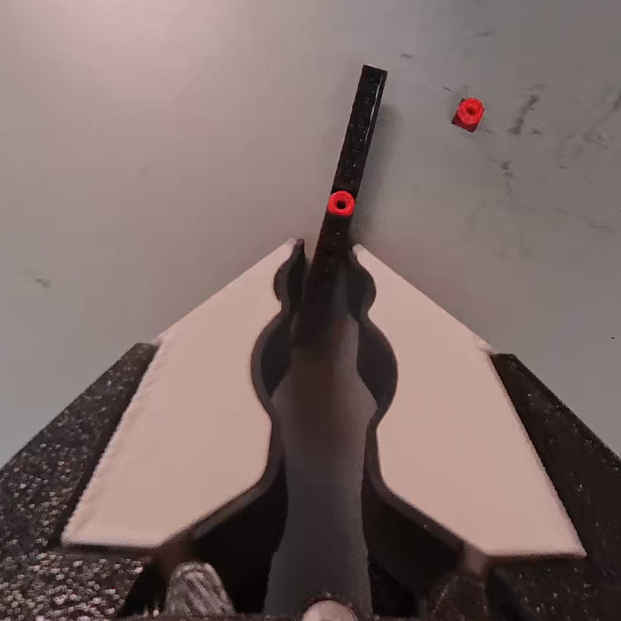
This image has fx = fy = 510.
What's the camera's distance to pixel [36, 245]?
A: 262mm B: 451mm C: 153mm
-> C
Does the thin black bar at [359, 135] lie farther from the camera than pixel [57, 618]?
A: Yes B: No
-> A
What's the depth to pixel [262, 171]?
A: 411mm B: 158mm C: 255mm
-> B
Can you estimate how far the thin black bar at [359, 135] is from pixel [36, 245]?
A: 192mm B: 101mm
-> B
